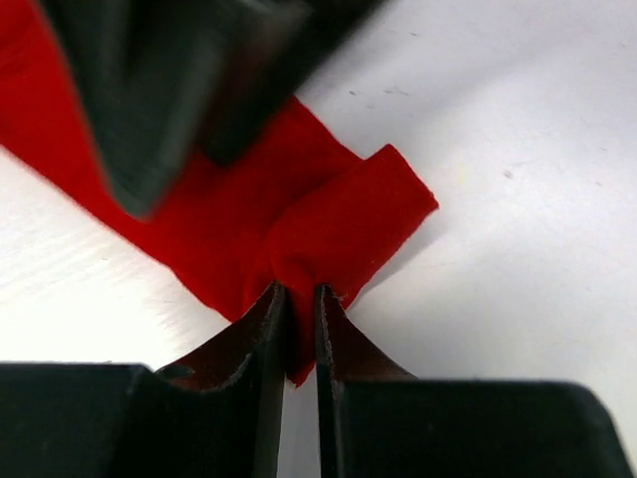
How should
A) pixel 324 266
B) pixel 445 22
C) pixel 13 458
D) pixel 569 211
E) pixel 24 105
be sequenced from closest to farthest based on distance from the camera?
1. pixel 13 458
2. pixel 324 266
3. pixel 24 105
4. pixel 569 211
5. pixel 445 22

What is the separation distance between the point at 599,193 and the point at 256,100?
162 millimetres

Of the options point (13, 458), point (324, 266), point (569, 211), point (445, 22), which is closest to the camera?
point (13, 458)

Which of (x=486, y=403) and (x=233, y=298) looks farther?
(x=233, y=298)

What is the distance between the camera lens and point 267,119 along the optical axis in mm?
145

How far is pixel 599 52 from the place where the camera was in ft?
0.73

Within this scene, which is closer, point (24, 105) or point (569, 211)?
point (24, 105)

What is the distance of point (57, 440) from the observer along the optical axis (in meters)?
0.03

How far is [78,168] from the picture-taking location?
0.16 meters

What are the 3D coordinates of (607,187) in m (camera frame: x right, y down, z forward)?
(0.134, -0.024, 0.201)

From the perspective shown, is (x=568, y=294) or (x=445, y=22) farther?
(x=445, y=22)

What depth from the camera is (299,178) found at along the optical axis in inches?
6.58

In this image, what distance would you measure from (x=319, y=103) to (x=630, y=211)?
151 mm

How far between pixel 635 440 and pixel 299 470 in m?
0.13

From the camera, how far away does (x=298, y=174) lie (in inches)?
6.61

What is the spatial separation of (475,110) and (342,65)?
0.07 m

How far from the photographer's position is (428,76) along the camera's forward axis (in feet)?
0.67

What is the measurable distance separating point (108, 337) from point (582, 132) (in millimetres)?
225

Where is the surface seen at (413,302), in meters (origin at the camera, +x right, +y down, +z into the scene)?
(0.037, 0.025, 0.172)

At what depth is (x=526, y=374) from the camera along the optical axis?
0.558 ft

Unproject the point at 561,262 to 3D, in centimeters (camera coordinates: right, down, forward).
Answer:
(10.4, 1.0, 18.6)

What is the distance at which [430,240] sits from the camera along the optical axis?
7.10 inches

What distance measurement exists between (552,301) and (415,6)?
15.3cm
